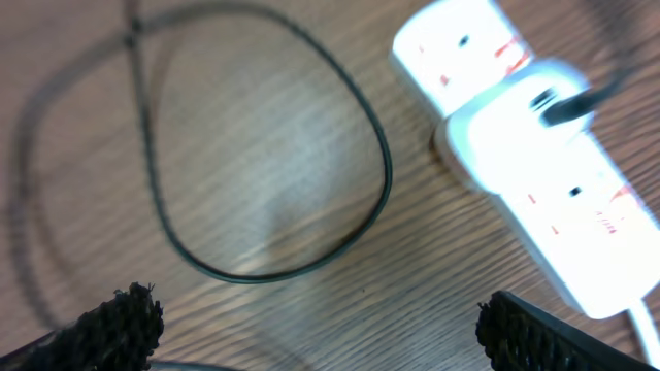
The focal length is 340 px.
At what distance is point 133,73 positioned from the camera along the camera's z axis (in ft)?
0.73

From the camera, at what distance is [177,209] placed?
0.729 ft

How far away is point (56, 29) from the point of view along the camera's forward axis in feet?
0.73

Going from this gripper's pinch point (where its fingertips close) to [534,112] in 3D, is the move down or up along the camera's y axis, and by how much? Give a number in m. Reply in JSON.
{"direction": "up", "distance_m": 0.069}

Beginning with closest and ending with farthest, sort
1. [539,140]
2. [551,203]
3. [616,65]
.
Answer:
[539,140], [551,203], [616,65]

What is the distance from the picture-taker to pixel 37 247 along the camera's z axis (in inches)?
8.85

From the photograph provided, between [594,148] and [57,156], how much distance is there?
1.120ft

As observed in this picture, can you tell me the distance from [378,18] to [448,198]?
0.415 ft

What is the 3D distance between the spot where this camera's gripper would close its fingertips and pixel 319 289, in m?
0.13

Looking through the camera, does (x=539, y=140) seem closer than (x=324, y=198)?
Yes

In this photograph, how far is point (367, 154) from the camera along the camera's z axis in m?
0.22

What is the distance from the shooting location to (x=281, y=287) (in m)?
0.22

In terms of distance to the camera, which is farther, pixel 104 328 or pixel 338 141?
pixel 338 141

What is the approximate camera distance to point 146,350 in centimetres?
8.7

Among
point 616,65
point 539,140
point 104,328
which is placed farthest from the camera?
point 616,65

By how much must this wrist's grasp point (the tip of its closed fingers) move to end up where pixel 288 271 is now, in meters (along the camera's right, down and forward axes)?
(-0.025, 0.023, 0.125)

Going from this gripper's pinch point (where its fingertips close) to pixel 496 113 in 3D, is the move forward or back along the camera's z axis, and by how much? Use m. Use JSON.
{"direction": "forward", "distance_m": 0.066}

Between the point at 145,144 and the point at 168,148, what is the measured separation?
16mm

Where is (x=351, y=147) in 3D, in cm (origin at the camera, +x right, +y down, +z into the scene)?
(1.6, -2.4, 21.9)

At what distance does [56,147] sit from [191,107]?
97mm

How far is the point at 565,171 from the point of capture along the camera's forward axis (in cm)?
19.1

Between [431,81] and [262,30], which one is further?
[262,30]

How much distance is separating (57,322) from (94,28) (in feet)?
0.66

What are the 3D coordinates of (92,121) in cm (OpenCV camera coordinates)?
(-15.8, -4.2, 22.4)

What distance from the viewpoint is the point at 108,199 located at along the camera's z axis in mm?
223

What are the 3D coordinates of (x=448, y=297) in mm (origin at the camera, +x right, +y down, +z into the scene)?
(79, 74, 218)

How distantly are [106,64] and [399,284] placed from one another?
24.5 cm
